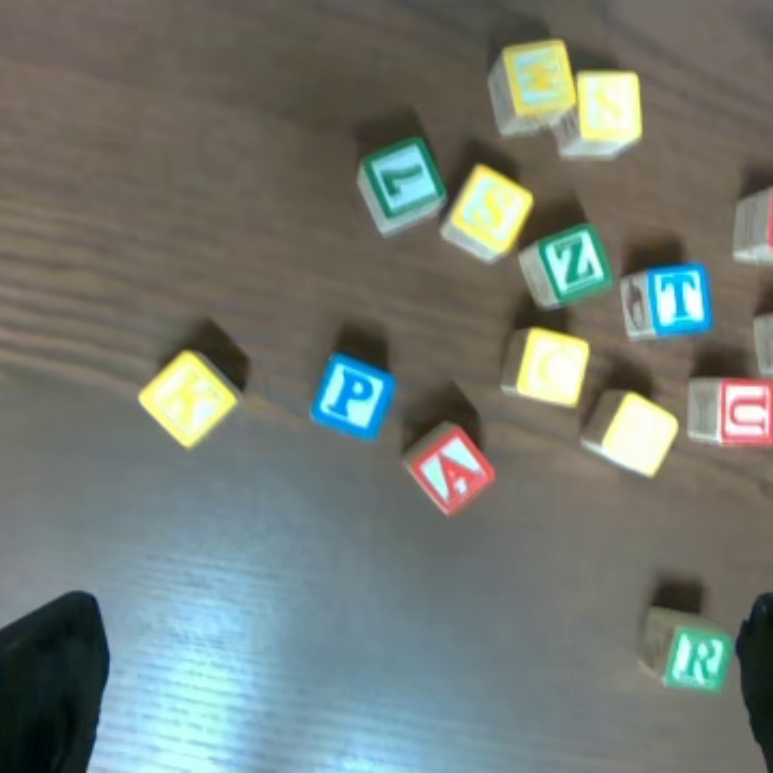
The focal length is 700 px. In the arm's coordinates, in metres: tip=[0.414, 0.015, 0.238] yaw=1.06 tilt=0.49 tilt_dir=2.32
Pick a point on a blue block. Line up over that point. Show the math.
Blue block: at (353, 400)
Where the gripper would land: (330, 460)
Error right in the picture ≈ 0.008 m
Error up in the picture ≈ 0.030 m
Picture right, in the arm's axes = (cos(yaw), sin(yaw)) = (cos(1.06), sin(1.06)) = (0.489, 0.872)
Picture up, in the arm's axes = (-sin(yaw), cos(yaw)) = (-0.872, 0.489)
Move = error right * picture right + error up * picture up = 0.008 * (0.489, 0.872) + 0.030 * (-0.872, 0.489) = (-0.022, 0.022) m
Target = tip + move = (0.414, 0.015) + (-0.022, 0.022) = (0.392, 0.037) m
Distance to move = sqrt((-0.022)^2 + 0.022^2) = 0.031 m
Lined up before the move (within 0.02 m)? 0.031 >= 0.02, so no
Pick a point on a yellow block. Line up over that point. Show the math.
Yellow block: at (552, 353)
Where the gripper would land: (330, 460)
Error right in the picture ≈ 0.100 m
Error up in the picture ≈ 0.053 m
Picture right, in the arm's axes = (cos(yaw), sin(yaw)) = (cos(1.06), sin(1.06)) = (0.489, 0.872)
Picture up, in the arm's axes = (-sin(yaw), cos(yaw)) = (-0.872, 0.489)
Move = error right * picture right + error up * picture up = 0.100 * (0.489, 0.872) + 0.053 * (-0.872, 0.489) = (0.003, 0.113) m
Target = tip + move = (0.414, 0.015) + (0.003, 0.113) = (0.417, 0.128) m
Distance to move = sqrt(0.003^2 + 0.113^2) = 0.113 m
Lined up before the move (within 0.02 m)? 0.113 >= 0.02, so no
